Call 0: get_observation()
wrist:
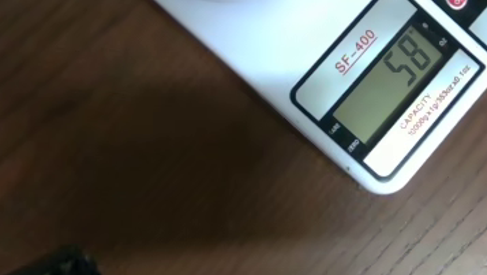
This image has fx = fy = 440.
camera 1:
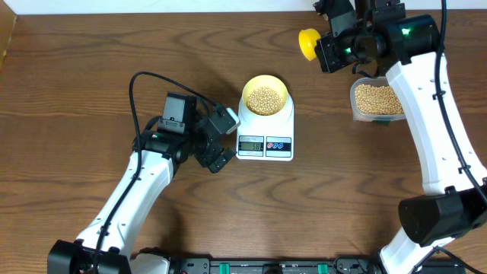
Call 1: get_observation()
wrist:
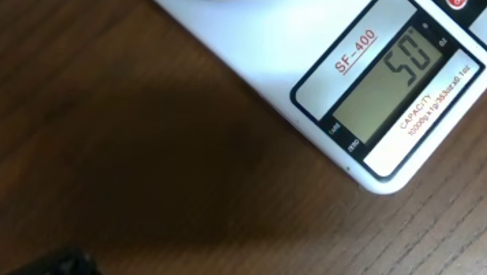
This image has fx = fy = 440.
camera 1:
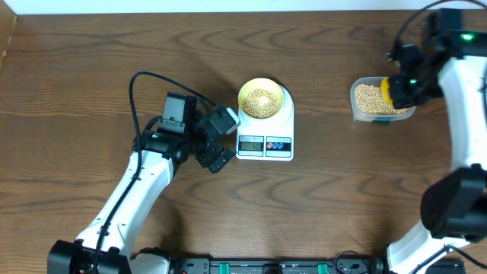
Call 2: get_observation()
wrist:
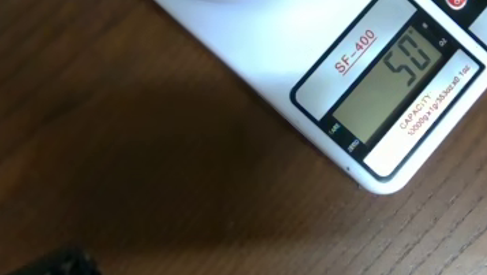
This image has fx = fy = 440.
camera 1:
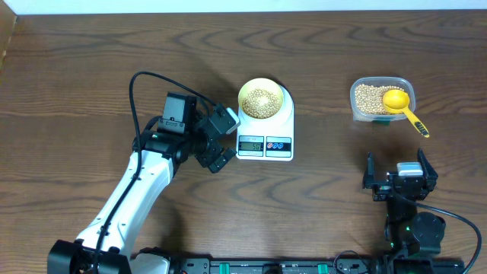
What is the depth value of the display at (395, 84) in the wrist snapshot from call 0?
about 0.179 metres
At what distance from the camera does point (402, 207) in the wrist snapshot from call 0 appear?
about 0.191 metres
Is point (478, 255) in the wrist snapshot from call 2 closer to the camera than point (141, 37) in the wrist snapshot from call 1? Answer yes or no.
yes
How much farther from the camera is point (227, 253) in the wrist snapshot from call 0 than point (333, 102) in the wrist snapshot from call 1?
0.028 metres
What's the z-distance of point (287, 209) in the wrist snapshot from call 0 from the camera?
about 0.199 metres
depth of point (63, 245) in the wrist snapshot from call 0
about 0.212 metres
